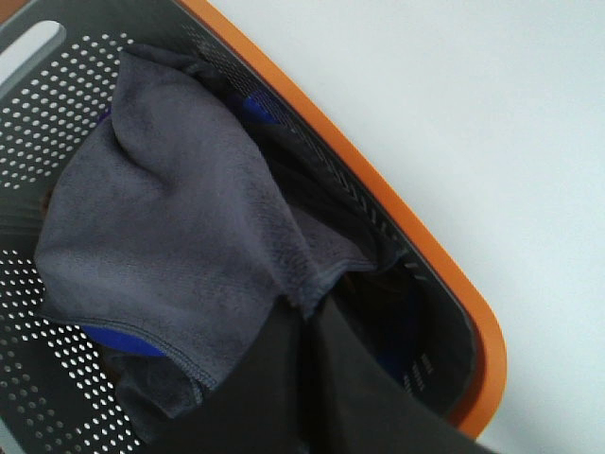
**Question:** The point at (14, 395) is how far from the camera? No need to be exact.
**Answer:** 30 centimeters

**Question:** what depth is the grey perforated basket at (28, 142) at
No need to be exact.
**Answer:** 39 centimeters

**Question:** Estimate the real-world distance between the grey perforated basket at (28, 142) and the point at (468, 200). No need to be exact.
**Answer:** 38 centimeters

